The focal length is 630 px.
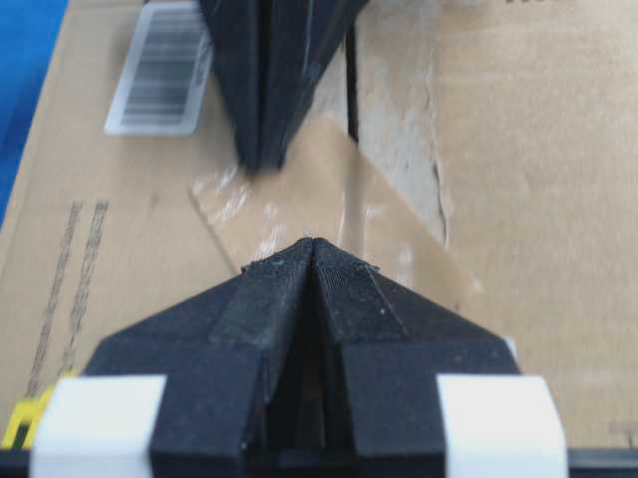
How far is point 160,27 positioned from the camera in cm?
19.2

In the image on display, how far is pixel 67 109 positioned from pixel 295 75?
3.09 inches

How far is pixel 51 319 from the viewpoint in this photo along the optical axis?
5.93 inches

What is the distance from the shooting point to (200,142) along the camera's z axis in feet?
0.558

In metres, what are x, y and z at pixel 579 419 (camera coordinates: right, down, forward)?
(0.055, 0.037, 0.126)

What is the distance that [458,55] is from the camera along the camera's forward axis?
6.89 inches

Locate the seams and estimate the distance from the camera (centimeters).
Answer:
[351,90], 17.3 centimeters

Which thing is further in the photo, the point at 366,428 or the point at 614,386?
the point at 614,386

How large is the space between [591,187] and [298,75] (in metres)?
0.075

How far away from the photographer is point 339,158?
0.163 meters

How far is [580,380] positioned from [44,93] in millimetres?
162

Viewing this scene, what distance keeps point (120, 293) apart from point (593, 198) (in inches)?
4.52

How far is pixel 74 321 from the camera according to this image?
5.89 inches

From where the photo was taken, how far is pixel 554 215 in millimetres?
149

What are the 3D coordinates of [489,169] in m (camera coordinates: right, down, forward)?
(0.045, -0.016, 0.157)

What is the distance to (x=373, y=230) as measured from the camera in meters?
0.152

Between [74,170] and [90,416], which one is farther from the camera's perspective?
[74,170]
